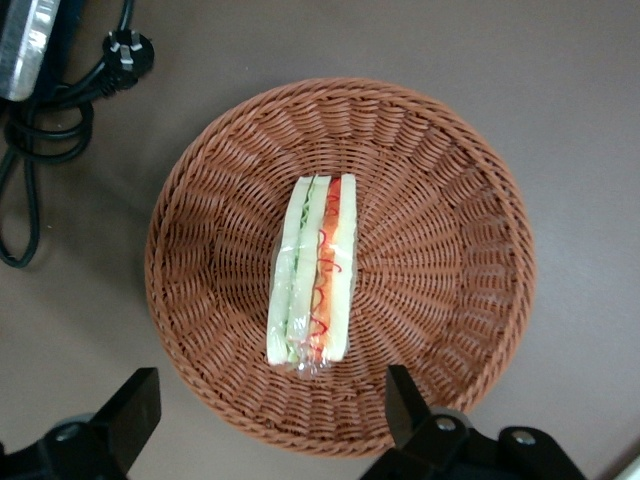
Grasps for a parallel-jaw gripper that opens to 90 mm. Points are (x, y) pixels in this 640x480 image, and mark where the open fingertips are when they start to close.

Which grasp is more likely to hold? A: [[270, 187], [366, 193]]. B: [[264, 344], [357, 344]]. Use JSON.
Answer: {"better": "B", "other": "off_balance"}

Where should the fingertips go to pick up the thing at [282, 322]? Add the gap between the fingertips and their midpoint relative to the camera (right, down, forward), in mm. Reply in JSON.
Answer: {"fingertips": [[262, 288], [362, 291]], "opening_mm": 65, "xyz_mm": [-7, 29, 251]}

